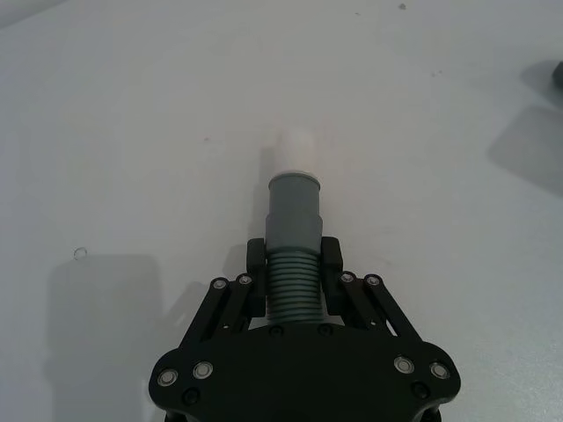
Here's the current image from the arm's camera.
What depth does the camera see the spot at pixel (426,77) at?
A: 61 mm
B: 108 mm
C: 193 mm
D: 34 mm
C
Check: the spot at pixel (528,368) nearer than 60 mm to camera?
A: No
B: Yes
A
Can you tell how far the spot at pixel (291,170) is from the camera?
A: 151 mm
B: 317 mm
A
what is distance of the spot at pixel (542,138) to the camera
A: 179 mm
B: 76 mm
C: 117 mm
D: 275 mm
A
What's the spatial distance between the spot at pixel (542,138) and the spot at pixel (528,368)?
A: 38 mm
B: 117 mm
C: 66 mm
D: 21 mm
B
